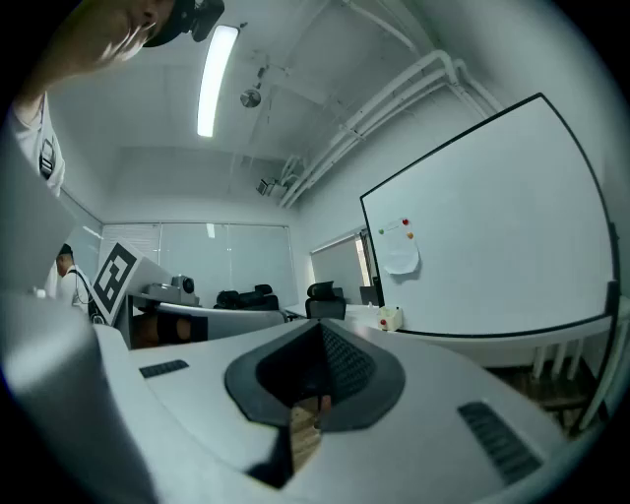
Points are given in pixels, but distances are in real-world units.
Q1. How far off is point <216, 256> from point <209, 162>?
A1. That's roughly 180.2 centimeters.

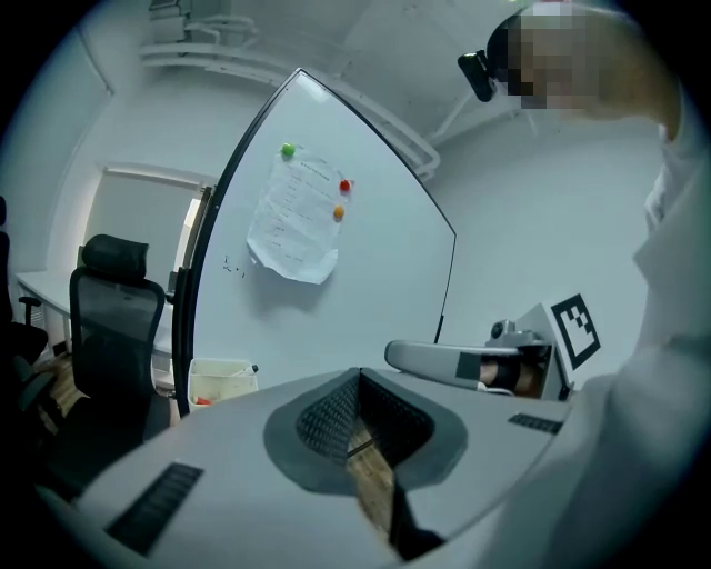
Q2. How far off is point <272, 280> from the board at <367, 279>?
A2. That's roughly 27.2 centimeters.

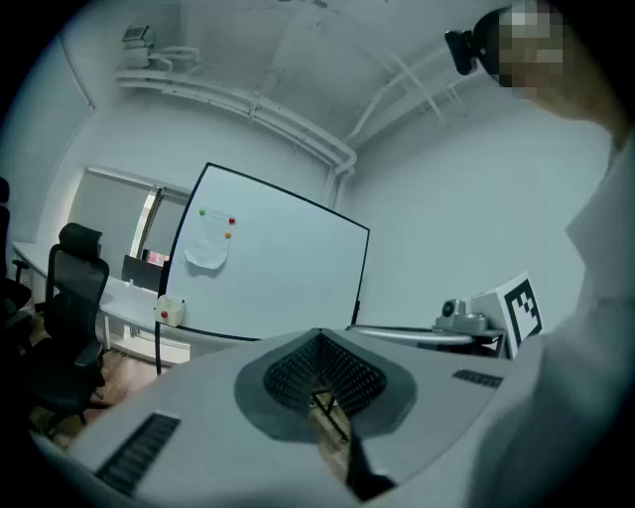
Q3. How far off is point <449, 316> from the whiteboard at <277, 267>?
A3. That's roughly 76.4 centimeters.

